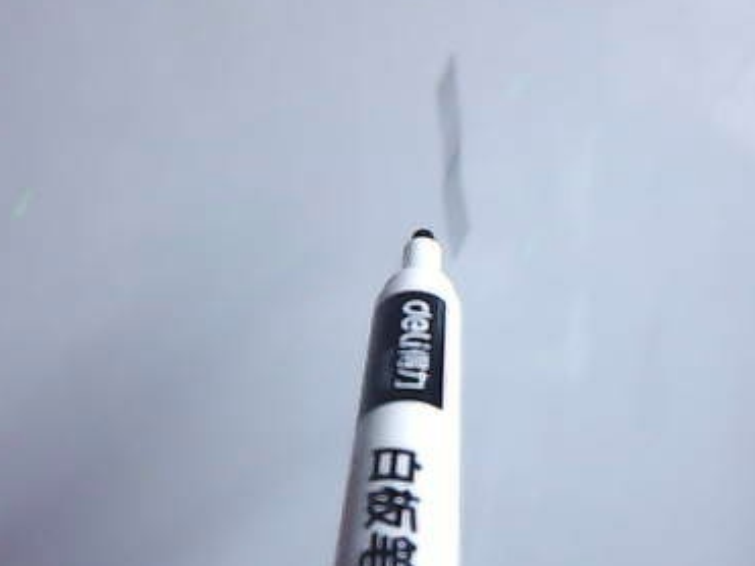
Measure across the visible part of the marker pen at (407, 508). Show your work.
Physical size ≈ 1.3 cm
Edges: (347, 498), (459, 517)
Size in pixels = √((459 − 347)² + (517 − 498)²) = 114 px
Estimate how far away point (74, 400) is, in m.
0.47
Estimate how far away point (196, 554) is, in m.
0.50
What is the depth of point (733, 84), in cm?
38.4
